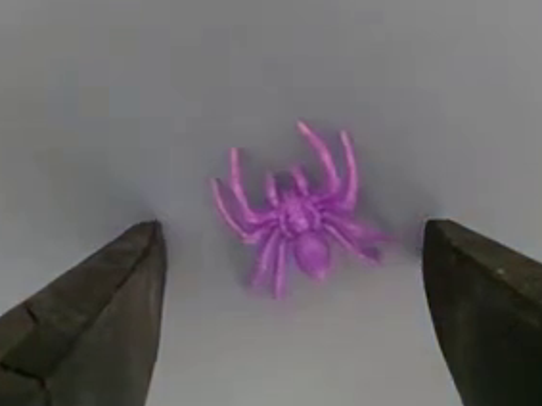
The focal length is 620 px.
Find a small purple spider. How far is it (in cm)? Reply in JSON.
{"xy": [305, 219], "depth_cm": 10.5}
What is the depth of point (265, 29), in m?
0.095
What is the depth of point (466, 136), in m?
0.103
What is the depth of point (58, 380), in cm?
6.1
